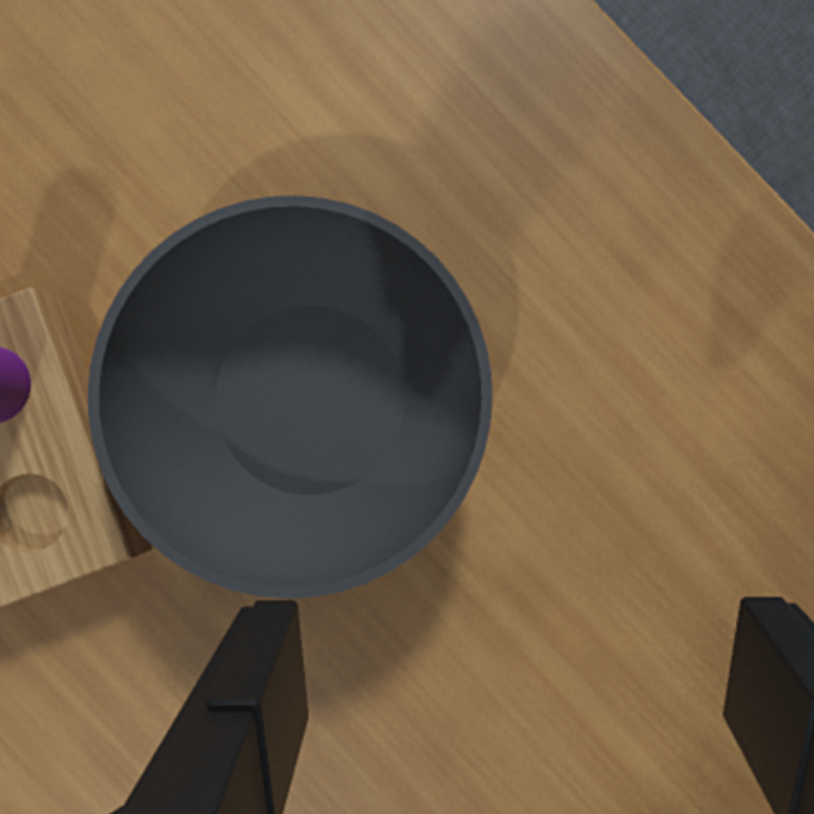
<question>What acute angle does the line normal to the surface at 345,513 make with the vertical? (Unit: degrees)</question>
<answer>33°</answer>
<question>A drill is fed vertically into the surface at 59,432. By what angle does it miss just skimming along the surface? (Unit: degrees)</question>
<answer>90°</answer>
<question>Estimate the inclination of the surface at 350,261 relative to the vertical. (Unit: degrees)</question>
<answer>46°</answer>
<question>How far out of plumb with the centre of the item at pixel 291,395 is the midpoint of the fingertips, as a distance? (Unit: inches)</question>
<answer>2.5 inches</answer>
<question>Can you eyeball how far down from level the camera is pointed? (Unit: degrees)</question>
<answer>87°</answer>
